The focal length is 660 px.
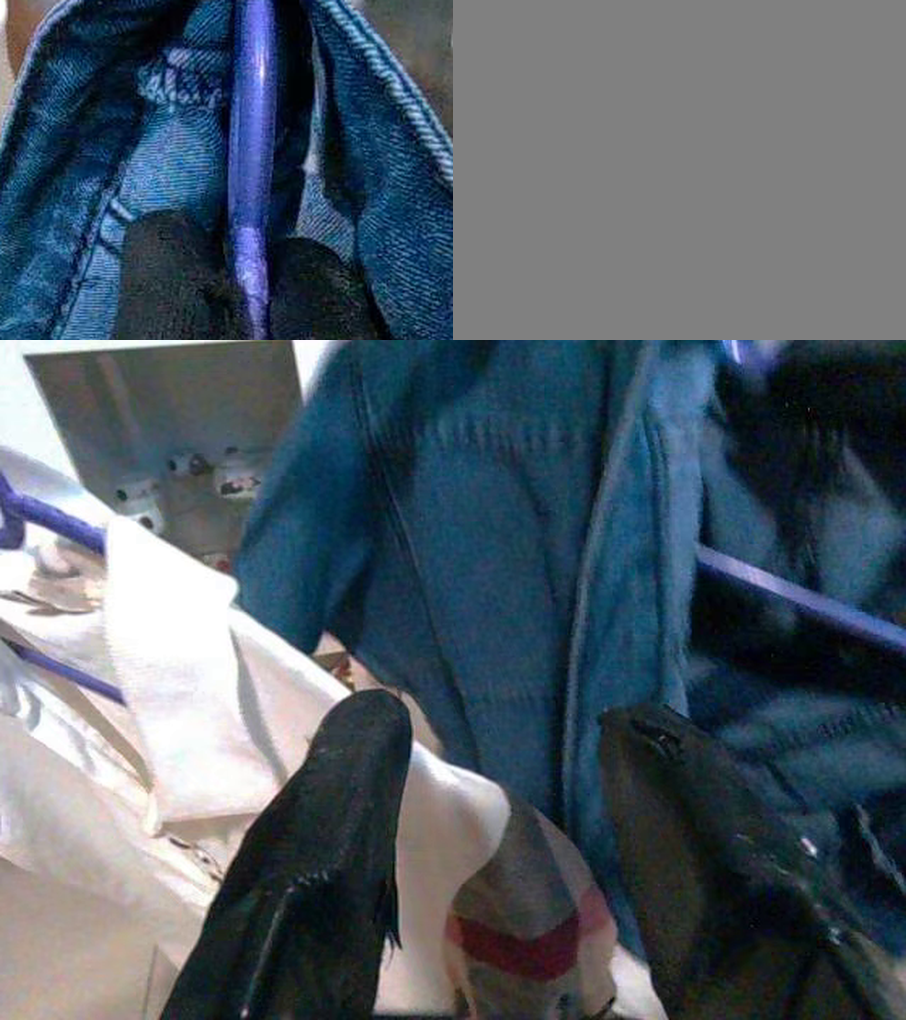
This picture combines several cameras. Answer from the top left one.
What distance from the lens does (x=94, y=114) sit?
0.370ft

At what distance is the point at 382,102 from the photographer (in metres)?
0.082

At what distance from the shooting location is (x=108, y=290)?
11.4 centimetres

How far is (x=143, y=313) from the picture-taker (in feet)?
0.235

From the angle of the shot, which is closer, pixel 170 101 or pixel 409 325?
pixel 409 325

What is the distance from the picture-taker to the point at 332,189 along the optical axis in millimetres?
99

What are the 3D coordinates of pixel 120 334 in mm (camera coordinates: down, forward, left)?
(18, 69, 11)

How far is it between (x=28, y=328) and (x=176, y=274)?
0.052 meters

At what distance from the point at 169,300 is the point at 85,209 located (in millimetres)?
49

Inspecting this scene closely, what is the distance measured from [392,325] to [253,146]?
31 millimetres

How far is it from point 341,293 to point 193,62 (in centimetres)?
4.5

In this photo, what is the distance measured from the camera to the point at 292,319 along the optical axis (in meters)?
0.076

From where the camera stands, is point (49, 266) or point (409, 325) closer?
point (409, 325)

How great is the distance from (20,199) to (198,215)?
3.5 cm

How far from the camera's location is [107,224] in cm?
11.4

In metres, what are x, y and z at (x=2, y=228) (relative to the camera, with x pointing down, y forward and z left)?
(0.011, 0.118, 0.041)

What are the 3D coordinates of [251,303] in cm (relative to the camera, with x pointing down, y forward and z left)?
(1.7, 8.3, -0.3)

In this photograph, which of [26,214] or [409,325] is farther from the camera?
[26,214]

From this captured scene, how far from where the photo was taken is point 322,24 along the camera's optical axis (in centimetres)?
8.6

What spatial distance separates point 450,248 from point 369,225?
0.015 metres

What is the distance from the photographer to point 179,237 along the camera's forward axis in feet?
0.317
